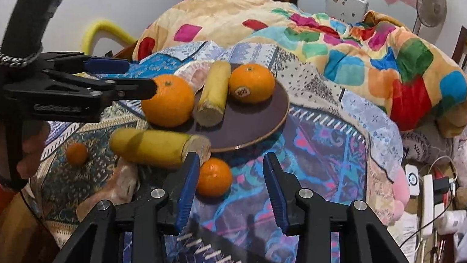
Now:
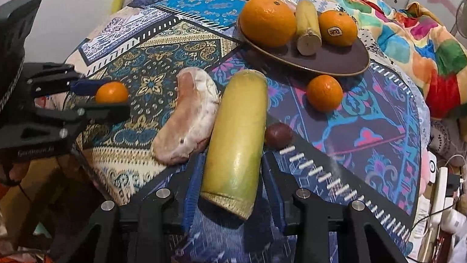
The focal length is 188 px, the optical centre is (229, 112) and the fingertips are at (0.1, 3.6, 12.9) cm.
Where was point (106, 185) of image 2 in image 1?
[58, 248]
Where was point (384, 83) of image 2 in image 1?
[313, 132]
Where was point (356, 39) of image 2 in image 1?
[275, 90]
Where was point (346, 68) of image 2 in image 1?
[256, 132]
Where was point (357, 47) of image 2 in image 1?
[277, 98]
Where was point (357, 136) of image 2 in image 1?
[260, 209]
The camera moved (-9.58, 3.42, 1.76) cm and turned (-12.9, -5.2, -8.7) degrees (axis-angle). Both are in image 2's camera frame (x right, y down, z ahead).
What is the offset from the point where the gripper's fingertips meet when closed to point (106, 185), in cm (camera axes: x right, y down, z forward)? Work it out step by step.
Same point in image 1: (58, 248)
Lens distortion: too large to triangulate
Depth by eye ≈ 12.6 cm
Right of the camera ≈ -10.5 cm
Down from the camera ≈ 6.2 cm
Offset = (right, down, depth) - fingertips = (-10.5, 6.2, 12.6) - (0.1, 3.6, 12.9) = (-10.6, 2.6, -0.3) cm
If I closed now, would that point be between the fingertips? no
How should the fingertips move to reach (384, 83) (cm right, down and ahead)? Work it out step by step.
Same point in image 1: (313, 132)
Lens distortion: too large to triangulate
Depth by eye ≈ 19.8 cm
Right of the camera ≈ 22.2 cm
Down from the camera ≈ -4.2 cm
Offset = (right, down, depth) - fingertips = (22.2, -4.2, 19.8) - (0.1, 3.6, 12.9) = (22.1, -7.8, 6.9) cm
If I closed now, would that point be between the fingertips? no
